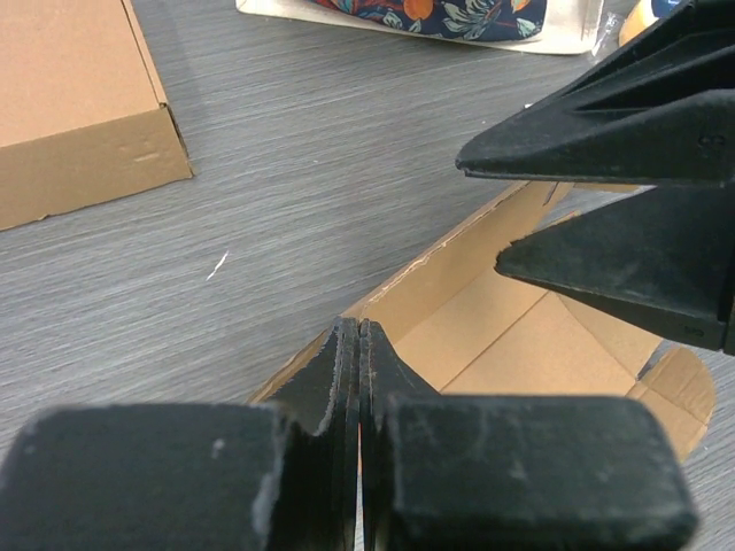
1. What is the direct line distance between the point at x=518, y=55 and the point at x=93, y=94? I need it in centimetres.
36.2 cm
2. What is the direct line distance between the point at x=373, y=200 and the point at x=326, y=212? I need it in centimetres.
3.8 cm
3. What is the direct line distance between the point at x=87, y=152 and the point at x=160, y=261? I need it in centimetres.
8.1 cm
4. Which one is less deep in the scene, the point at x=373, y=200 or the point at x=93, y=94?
The point at x=93, y=94
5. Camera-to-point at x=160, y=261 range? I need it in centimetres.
31.0 cm
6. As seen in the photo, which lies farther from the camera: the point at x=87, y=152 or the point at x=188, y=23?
The point at x=188, y=23
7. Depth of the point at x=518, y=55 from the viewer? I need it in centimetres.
42.8 cm
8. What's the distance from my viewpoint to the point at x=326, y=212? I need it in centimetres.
34.0 cm
